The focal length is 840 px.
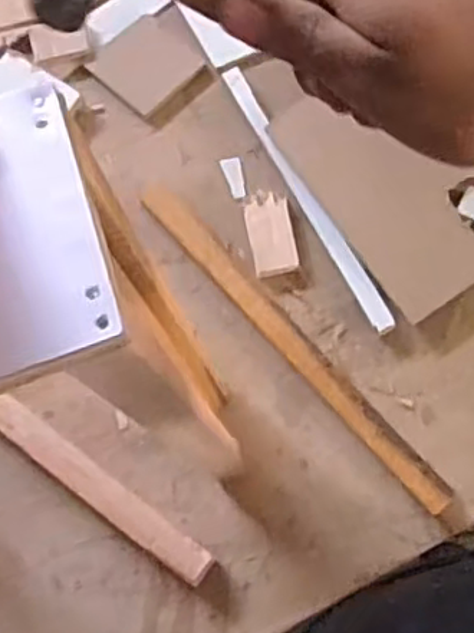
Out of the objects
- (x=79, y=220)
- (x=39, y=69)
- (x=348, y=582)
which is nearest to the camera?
(x=79, y=220)

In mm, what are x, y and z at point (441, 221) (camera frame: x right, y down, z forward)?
(200, -92, 803)

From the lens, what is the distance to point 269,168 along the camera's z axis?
856 mm

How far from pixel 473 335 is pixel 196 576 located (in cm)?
32.8

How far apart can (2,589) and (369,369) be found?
370 millimetres

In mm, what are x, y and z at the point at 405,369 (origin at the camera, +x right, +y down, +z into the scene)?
(159, 50, 787)

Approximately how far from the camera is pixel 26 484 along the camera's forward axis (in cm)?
78.7

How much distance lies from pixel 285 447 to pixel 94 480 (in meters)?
0.169

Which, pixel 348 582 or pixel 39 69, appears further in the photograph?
pixel 39 69

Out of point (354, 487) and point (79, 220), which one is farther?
point (354, 487)

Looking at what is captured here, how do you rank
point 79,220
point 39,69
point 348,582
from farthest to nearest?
point 39,69
point 348,582
point 79,220

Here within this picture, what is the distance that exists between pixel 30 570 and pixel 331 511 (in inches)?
10.30

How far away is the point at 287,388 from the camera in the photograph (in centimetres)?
79.3

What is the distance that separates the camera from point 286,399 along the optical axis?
79.2 centimetres

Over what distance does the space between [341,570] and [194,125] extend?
0.467 meters

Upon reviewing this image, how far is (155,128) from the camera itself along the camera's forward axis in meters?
0.905

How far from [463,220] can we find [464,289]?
0.068 meters

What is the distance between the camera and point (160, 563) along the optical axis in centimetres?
76.0

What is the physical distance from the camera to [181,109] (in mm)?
902

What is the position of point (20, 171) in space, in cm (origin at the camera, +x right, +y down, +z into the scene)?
(-8.5, -5.9, 34.8)

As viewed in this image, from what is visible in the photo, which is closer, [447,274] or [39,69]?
[447,274]

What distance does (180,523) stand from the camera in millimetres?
776

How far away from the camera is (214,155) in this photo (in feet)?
2.892
